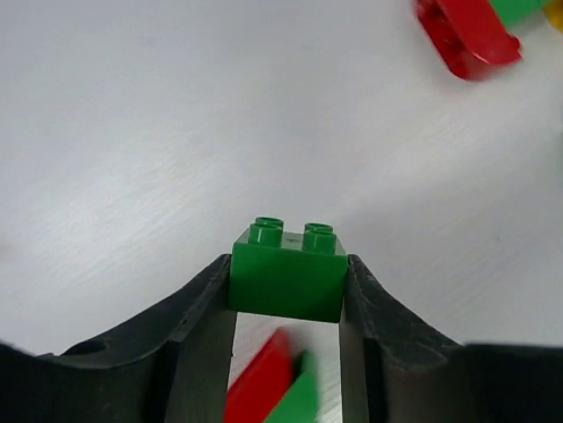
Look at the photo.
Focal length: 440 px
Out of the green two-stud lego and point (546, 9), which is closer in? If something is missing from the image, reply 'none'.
The green two-stud lego.
